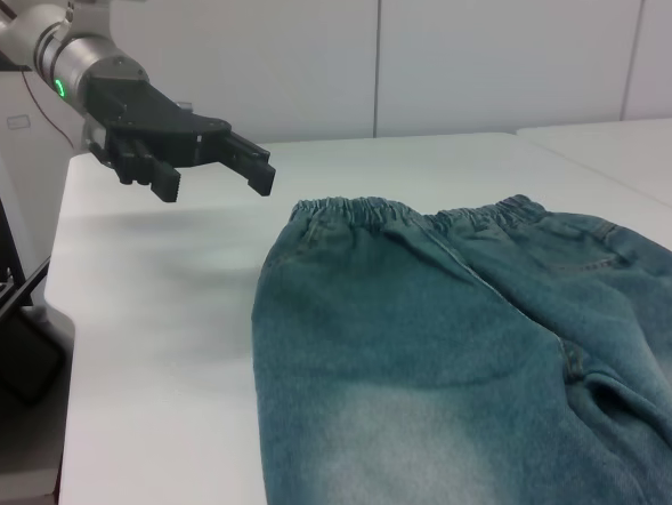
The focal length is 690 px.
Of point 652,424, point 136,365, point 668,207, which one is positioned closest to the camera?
point 652,424

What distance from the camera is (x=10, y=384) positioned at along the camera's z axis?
70.6 centimetres

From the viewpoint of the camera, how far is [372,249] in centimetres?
54.6

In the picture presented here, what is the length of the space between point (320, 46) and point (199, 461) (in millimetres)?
659

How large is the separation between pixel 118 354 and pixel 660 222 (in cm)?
50.6

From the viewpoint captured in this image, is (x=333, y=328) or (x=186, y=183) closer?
(x=333, y=328)

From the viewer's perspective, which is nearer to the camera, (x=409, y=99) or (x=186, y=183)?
(x=186, y=183)

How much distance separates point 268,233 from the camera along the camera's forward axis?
2.057 feet

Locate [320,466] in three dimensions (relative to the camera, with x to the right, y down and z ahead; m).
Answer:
(-0.008, 0.101, 0.329)

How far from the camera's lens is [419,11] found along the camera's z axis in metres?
0.896

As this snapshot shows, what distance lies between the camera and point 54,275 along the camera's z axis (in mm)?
543

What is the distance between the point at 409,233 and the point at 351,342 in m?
0.154

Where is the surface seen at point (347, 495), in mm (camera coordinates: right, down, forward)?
(5, 110, 314)

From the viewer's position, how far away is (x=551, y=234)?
57.8cm

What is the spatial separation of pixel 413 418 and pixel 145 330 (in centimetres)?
19.7

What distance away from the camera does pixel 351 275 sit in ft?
1.679

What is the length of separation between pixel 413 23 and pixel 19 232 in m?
1.035

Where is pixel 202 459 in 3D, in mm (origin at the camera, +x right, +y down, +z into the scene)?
(-66, 103, 345)

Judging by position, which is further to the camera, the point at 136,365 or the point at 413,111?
the point at 413,111

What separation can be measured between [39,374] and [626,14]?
0.871m

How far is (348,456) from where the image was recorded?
1.107 feet

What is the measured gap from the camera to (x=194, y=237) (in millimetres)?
617

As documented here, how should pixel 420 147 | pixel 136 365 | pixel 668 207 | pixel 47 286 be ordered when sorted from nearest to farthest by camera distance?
1. pixel 136 365
2. pixel 47 286
3. pixel 668 207
4. pixel 420 147
